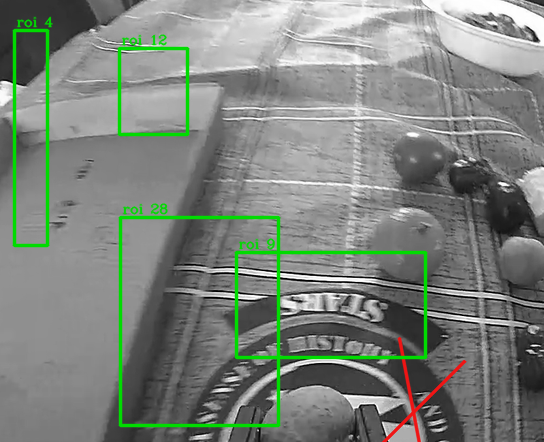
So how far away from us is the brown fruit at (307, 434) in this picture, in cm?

9.7 cm

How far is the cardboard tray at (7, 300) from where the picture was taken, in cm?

21.2 cm

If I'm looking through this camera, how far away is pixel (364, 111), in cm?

30.1 cm

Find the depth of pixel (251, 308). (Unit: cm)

19.9 cm

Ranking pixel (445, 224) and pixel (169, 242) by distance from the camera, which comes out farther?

Pixel (445, 224)

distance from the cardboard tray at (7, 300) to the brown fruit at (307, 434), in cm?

20.3 cm

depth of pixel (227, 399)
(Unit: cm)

16.6 cm

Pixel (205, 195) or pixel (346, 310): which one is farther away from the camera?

Pixel (205, 195)

